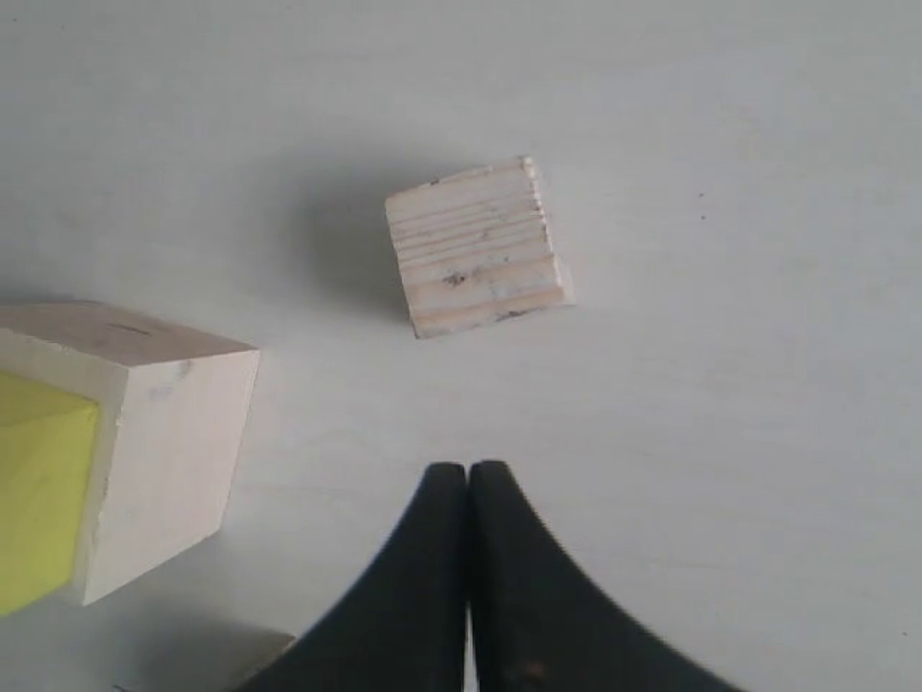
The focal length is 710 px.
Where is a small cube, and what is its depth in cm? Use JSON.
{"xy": [479, 263], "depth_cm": 22.2}
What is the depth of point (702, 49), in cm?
25.0
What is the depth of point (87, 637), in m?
0.320
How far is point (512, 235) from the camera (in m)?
0.219
